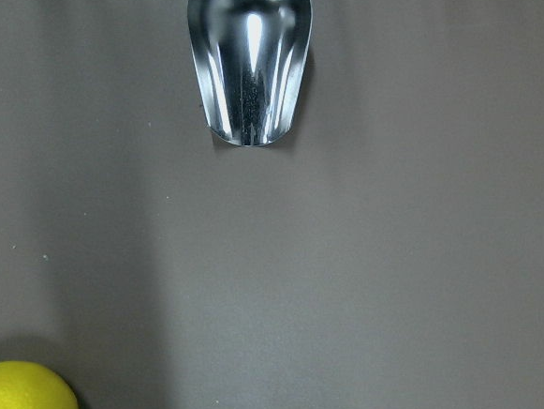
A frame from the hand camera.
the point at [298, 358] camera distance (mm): 378
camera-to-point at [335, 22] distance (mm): 370
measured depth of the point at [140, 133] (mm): 368
